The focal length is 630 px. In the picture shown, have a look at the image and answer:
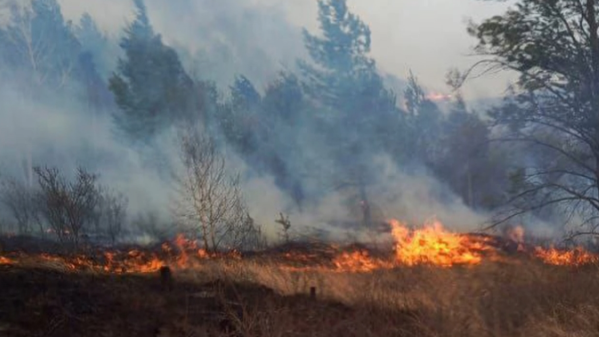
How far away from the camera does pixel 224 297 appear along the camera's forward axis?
7924mm

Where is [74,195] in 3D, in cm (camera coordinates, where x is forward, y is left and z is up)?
(823, 284, -35)

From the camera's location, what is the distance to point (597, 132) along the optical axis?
13667 millimetres

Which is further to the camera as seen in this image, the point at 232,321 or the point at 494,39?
the point at 494,39

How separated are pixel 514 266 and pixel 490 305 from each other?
3759 millimetres

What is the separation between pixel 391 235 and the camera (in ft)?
38.7

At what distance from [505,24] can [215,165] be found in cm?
752

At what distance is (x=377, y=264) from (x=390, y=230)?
128 cm

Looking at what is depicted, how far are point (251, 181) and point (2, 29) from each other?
4.01 m

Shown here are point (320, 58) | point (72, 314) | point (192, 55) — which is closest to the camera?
point (72, 314)

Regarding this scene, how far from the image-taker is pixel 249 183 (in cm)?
1009

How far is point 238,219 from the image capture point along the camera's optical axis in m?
9.59

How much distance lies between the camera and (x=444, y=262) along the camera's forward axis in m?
11.8

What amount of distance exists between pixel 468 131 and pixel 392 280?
18.9 ft

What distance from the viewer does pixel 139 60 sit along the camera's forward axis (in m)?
9.62

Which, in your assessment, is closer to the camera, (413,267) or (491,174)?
(413,267)

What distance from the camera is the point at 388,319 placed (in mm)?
7901

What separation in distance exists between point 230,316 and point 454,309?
10.4 ft

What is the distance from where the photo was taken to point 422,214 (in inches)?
497

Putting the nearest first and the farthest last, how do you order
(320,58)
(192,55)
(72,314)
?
(72,314), (192,55), (320,58)

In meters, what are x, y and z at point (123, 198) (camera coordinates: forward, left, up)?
(8.65, 2.34, -0.41)

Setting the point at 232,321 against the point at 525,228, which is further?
the point at 525,228

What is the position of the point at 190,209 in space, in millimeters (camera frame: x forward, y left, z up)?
(9226, 1565, -597)
